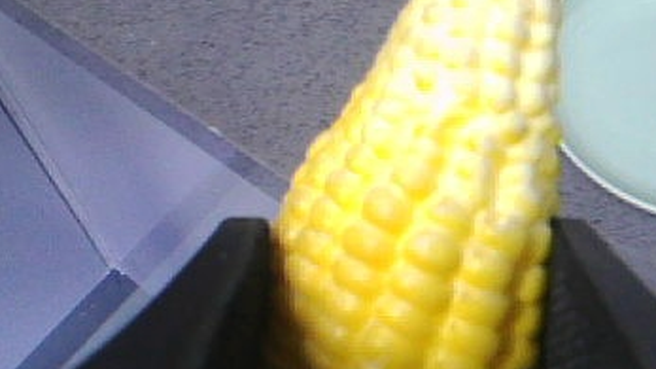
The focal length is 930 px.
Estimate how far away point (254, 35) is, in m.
0.630
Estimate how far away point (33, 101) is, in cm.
86.1
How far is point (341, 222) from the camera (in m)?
0.109
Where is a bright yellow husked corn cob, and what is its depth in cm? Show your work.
Location: (411, 229)
Opposite edges: (282, 209), (546, 246)
Size in the image = sqrt((546 - 282)^2 + (246 - 209)^2) = 267 px
True size: about 3.3 cm
Depth = focal length * true size / size in the image = 930 * 3.3 / 267 = 11.5 cm
